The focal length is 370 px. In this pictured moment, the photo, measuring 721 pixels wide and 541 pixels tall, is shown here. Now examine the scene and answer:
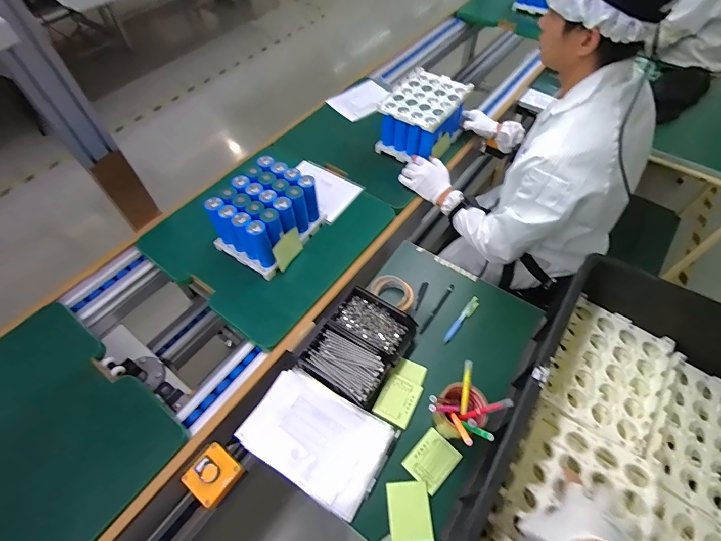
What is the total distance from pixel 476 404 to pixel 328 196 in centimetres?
64.2

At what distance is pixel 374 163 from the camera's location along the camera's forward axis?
116.8 cm

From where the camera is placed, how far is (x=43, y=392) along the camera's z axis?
788 millimetres

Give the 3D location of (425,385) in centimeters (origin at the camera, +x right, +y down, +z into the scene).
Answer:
(13.7, 24.1, 78.1)

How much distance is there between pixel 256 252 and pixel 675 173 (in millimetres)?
2499

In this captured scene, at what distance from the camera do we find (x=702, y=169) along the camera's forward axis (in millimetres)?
1175

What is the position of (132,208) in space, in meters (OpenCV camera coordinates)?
(-0.633, -0.174, 1.035)

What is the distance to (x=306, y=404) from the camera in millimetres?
741

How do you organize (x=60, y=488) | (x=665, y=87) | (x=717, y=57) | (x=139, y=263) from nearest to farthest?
1. (x=60, y=488)
2. (x=139, y=263)
3. (x=665, y=87)
4. (x=717, y=57)

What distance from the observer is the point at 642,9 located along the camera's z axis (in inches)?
22.12

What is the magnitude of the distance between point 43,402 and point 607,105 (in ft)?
4.17

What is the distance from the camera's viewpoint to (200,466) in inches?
26.16

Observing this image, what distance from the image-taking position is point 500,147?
115.9 centimetres

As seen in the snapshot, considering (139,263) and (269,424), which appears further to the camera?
(139,263)

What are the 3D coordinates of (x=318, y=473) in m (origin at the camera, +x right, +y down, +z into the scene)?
(-0.077, 0.368, 0.675)

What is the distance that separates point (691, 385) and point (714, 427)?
72 millimetres

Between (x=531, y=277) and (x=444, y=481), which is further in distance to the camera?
(x=531, y=277)

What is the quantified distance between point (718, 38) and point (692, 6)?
0.572ft

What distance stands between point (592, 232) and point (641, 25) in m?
0.39

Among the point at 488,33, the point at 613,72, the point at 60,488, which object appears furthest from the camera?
the point at 488,33

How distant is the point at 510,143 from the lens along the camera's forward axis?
1127 mm

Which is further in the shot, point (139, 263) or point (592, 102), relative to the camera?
point (139, 263)

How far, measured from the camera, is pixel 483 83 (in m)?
2.30
